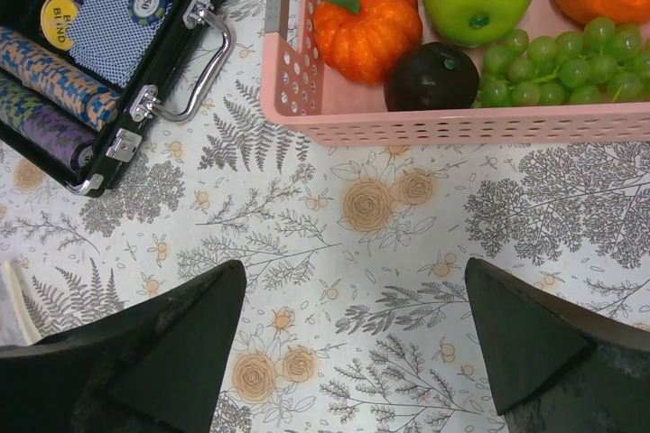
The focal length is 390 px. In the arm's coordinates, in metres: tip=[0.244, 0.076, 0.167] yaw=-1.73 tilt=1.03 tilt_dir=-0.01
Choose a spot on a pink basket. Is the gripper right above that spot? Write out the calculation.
Pink basket: at (351, 122)
Going straight down, the gripper lands at: (408, 271)
Offset right in the image ≈ -0.023 m
Offset up in the image ≈ 0.093 m
Image right, in the arm's axes = (cos(yaw), sin(yaw)) = (cos(-1.73), sin(-1.73)) = (-0.159, -0.987)
Image up, in the arm's axes = (-sin(yaw), cos(yaw)) = (0.987, -0.159)
Move = offset right · image right + offset up · image up = -0.023 · (-0.159, -0.987) + 0.093 · (0.987, -0.159) = (0.095, 0.008) m
Goal = tip + move = (0.244, 0.076) + (0.095, 0.008) = (0.339, 0.084) m
Distance to move = √(0.095² + 0.008²) = 0.095 m
Lined up (within 0.02 m)? 0.095 ≥ 0.02, so no
